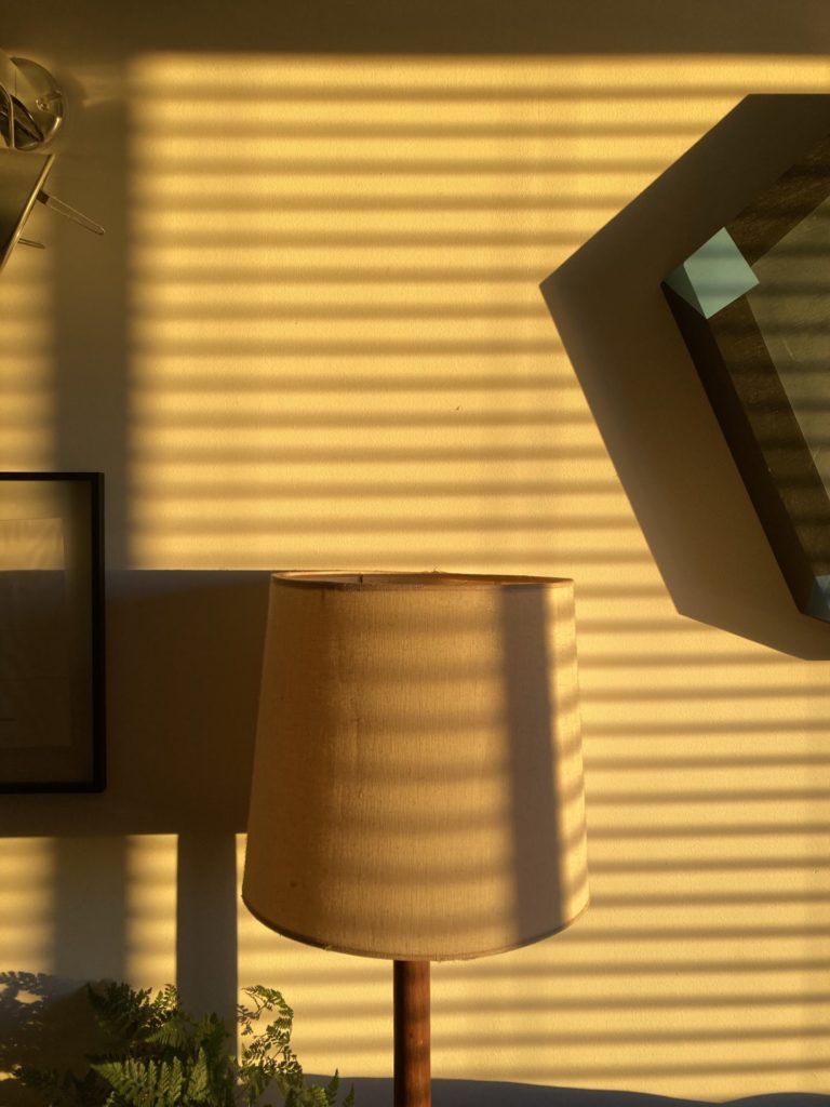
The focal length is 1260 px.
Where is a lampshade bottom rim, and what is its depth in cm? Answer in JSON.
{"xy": [412, 955], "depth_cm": 110.7}
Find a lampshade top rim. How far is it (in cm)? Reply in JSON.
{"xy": [411, 581], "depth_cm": 141.1}
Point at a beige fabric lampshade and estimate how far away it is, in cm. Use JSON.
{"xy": [418, 765], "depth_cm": 110.9}
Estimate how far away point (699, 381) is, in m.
1.516
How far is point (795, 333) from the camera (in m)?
1.432
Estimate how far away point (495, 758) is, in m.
1.124
